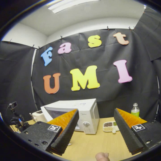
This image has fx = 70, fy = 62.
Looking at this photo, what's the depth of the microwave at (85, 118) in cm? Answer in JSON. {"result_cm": 35.8}
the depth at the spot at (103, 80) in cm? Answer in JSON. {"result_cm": 75.2}
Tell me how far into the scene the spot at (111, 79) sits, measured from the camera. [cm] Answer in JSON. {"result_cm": 71.7}
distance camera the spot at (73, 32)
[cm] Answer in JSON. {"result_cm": 147.1}
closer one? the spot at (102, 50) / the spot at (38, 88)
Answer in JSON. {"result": "spot at (102, 50)"}
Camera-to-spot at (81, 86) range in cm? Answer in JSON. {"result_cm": 84.1}
